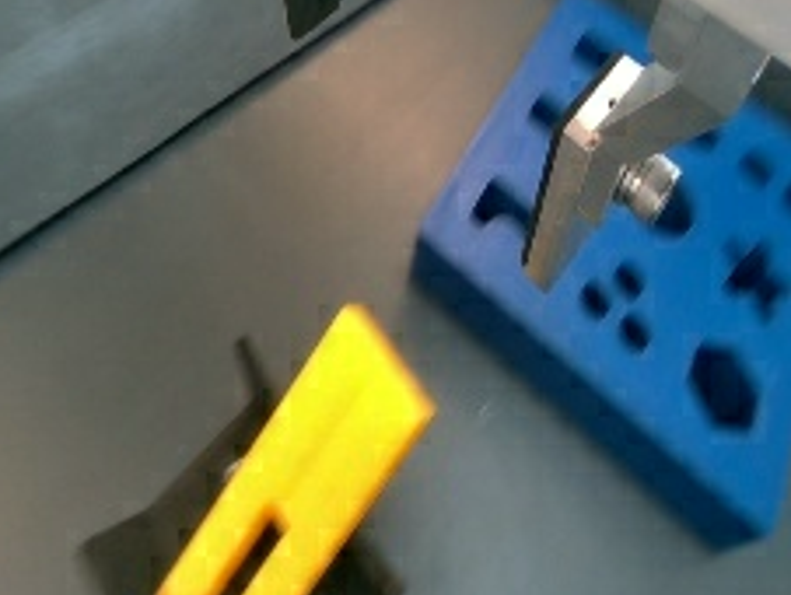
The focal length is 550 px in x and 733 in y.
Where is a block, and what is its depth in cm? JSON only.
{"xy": [684, 348], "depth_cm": 32.5}
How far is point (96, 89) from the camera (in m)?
0.374
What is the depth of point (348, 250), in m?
0.387
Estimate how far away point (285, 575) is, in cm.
24.5
